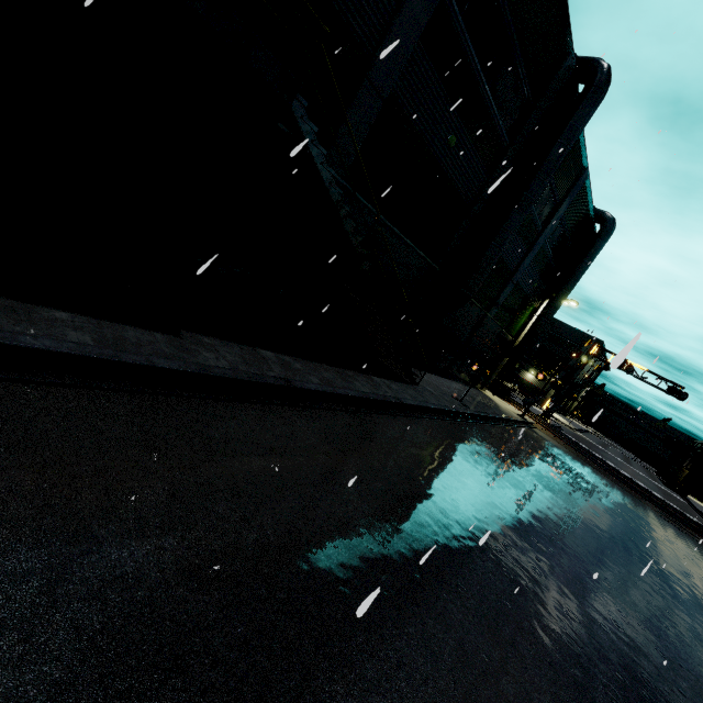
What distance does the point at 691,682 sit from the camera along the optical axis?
20.6ft

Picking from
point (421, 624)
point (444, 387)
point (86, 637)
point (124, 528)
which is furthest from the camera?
point (444, 387)

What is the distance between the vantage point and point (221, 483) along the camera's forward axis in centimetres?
441

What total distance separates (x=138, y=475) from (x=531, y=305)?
28850 millimetres

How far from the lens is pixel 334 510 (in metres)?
5.16

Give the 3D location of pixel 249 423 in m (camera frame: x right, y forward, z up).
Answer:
(-1.74, 6.01, -1.23)

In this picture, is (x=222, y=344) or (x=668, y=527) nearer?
(x=222, y=344)

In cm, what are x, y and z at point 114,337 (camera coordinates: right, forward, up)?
(-376, 558, 22)

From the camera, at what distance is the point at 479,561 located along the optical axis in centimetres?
604

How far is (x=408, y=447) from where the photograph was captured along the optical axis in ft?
29.7

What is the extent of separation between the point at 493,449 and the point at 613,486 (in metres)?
15.6

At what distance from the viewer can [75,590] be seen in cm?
264

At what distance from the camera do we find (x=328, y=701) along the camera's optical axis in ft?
9.50

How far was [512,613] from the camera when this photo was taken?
5258mm

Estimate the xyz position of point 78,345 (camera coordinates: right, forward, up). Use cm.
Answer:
(-376, 484, 8)

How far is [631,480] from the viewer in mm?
28469

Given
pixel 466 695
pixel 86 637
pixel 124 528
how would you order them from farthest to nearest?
pixel 466 695 → pixel 124 528 → pixel 86 637

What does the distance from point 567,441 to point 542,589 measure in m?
27.8

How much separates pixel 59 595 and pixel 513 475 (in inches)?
497

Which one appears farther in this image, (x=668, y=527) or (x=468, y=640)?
(x=668, y=527)

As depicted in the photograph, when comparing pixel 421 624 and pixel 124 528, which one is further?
pixel 421 624

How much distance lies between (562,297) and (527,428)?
10.3m

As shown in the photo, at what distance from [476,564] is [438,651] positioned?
2305 millimetres
